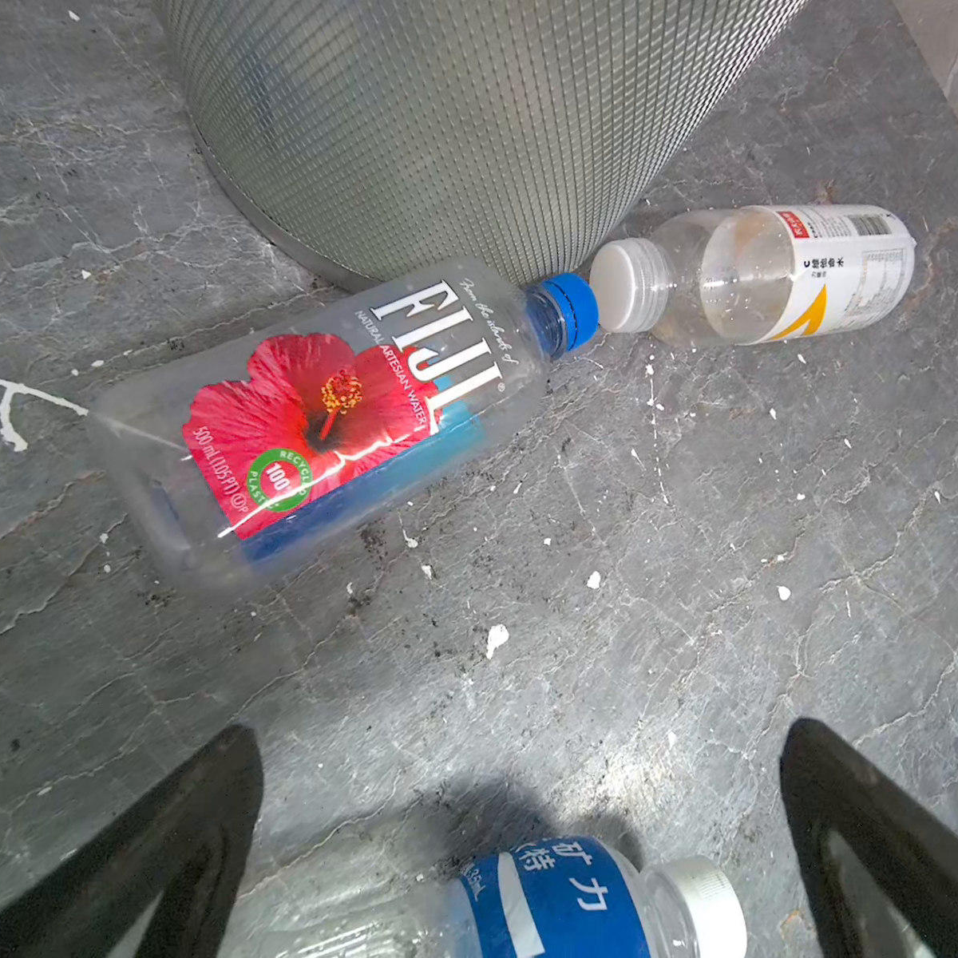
Okay, and how long is the Fiji bottle near (x=266, y=441)?
17.5 centimeters

Please identify which of the blue label near (x=553, y=906) and the white cap near (x=628, y=274) is nearest the camera.
the blue label

the depth at the Fiji bottle near (x=266, y=441)?
14.5 centimeters

